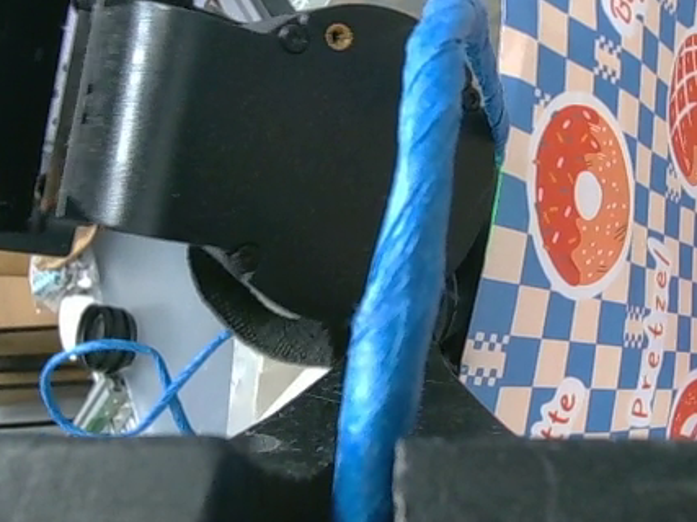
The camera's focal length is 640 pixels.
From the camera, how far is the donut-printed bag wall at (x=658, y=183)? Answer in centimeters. The camera is 18.4 cm from the donut-printed bag wall at (x=658, y=183).
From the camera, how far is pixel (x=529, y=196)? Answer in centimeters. The camera is 14.6 cm from pixel (x=529, y=196).
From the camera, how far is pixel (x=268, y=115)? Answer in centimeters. The camera is 10.0 cm from pixel (x=268, y=115).
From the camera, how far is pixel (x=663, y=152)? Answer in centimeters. The camera is 18.5 cm from pixel (x=663, y=152).
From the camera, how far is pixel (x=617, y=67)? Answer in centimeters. The camera is 16.8 cm from pixel (x=617, y=67).
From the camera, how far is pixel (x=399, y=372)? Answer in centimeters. The camera is 7.1 cm from pixel (x=399, y=372).
